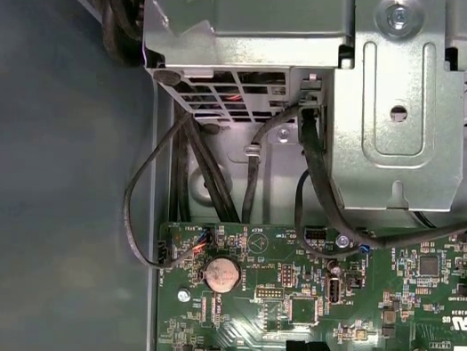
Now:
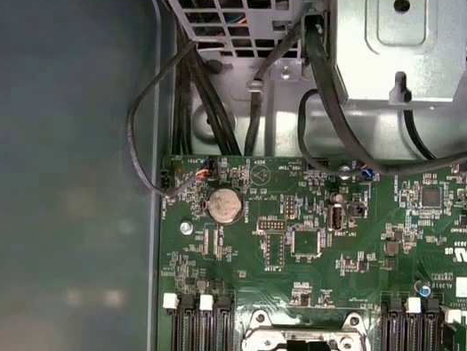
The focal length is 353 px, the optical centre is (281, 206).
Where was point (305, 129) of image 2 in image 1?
[303, 193]
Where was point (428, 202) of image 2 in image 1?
[426, 271]
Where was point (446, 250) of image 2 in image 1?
[444, 319]
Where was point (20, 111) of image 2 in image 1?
[14, 247]
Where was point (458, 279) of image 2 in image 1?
[456, 347]
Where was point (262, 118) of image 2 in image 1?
[260, 180]
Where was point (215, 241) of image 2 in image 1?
[213, 309]
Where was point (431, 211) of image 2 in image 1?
[429, 280]
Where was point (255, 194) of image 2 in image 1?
[253, 262]
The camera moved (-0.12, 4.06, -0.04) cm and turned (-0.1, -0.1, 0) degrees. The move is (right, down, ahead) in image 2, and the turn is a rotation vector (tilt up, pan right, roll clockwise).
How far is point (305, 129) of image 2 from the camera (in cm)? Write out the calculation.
Same point in image 1: (303, 193)
Lens distortion: small
Without the rotation = (303, 193) rotated by (0.1, 0.1, 0) degrees = (304, 192)
Parallax in y = 192 - 129 = 63 px
Pixels from centre = 192 - 206 = -14 px
Depth = (focal length * move down - pixels from centre * move ahead) / parallax = (353 * 4.06 - (-14) * (-0.04)) / 63 = (1433.18 - 0.56) / 63 = 1432.62 / 63 = 22.7 cm
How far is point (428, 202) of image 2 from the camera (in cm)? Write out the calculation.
Same point in image 1: (426, 271)
Lens distortion: small
Without the rotation = (426, 271) rotated by (0.1, 0.1, 0) degrees = (427, 270)
Parallax in y = 270 - 202 = 68 px
Pixels from centre = 270 - 206 = 64 px
Depth = (focal length * move down - pixels from centre * move ahead) / parallax = (353 * 4.06 - 64 * (-0.04)) / 68 = (1433.18 - (-2.56)) / 68 = 1435.74 / 68 = 21.1 cm
